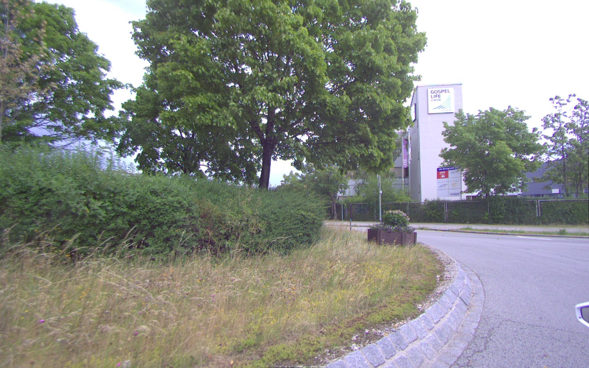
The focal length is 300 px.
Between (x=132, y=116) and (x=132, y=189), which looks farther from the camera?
(x=132, y=116)

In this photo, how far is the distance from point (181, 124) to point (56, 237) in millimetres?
3452

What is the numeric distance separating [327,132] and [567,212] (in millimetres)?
22633

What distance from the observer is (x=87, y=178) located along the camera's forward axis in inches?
173

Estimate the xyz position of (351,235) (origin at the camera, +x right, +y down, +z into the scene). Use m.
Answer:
(1.53, 1.33, 8.47)

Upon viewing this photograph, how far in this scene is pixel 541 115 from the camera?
77.6 feet

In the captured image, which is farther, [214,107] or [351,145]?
[351,145]

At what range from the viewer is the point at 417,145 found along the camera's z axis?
41.8 metres

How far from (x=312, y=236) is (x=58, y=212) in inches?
209

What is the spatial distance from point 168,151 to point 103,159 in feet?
24.7

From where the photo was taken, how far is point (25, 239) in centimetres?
451

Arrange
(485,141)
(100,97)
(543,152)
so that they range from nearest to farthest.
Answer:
1. (100,97)
2. (485,141)
3. (543,152)

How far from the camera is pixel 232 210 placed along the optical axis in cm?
609

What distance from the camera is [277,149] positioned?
14818 millimetres

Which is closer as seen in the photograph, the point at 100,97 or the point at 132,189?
the point at 132,189

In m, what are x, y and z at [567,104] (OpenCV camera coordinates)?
(21.49, -6.24, 23.96)

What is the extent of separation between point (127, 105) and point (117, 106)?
0.49 m

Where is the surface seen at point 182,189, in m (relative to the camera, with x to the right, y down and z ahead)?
(-2.10, 0.06, 5.59)

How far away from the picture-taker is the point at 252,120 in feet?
28.6

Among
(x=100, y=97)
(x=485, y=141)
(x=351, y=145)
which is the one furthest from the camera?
(x=485, y=141)

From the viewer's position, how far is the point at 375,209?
1100 inches

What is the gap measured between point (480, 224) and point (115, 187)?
19.8 m

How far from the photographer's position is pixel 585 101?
22.4m
